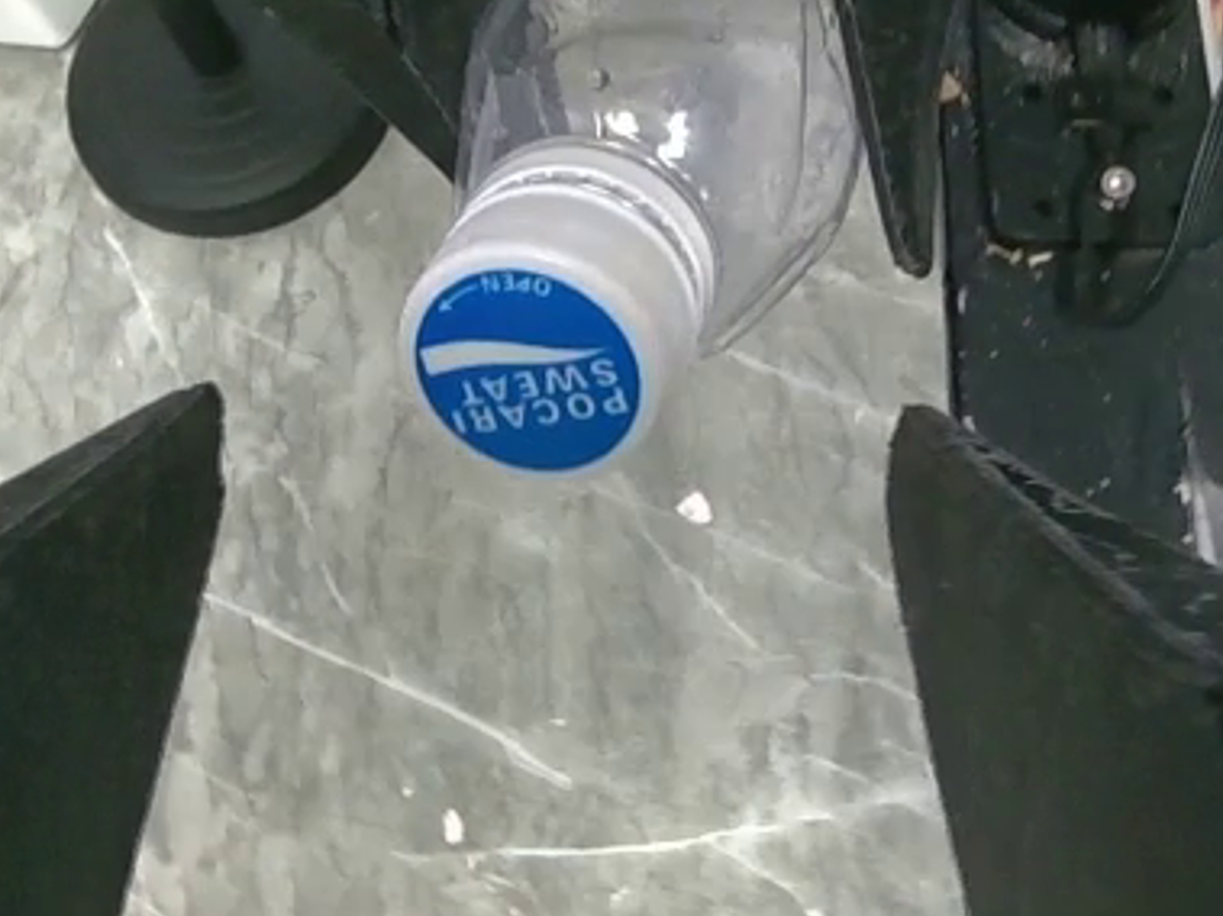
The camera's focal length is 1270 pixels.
**Could a hand that only just wraps around the bottle at (x=656, y=130) manage to wrap around the white cap at (x=556, y=314)?**
Yes.

**A case fits the white cap at (x=556, y=314) snugly. Would there be room to spare if the bottle at (x=656, y=130) were put in it instead?**
No.

